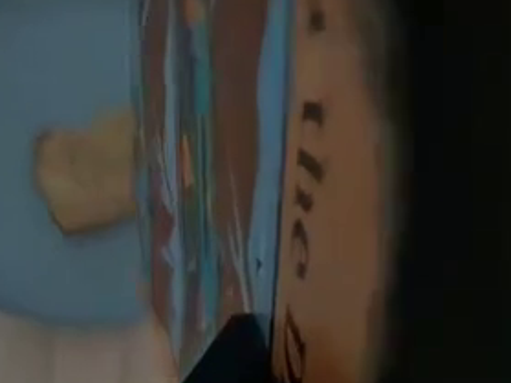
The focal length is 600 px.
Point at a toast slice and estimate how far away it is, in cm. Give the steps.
Location: (81, 175)
Opposite edges: (78, 129), (107, 225)
Size in the image = √((107 − 78)² + (225 − 129)²) = 100 px
Physical size ≈ 7.5 cm
Distance = focal length × physical size / size in the image = 600 × 7.5 / 100 = 45.0 cm
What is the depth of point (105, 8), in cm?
45.9
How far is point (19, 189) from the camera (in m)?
0.424
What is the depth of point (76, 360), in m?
0.429
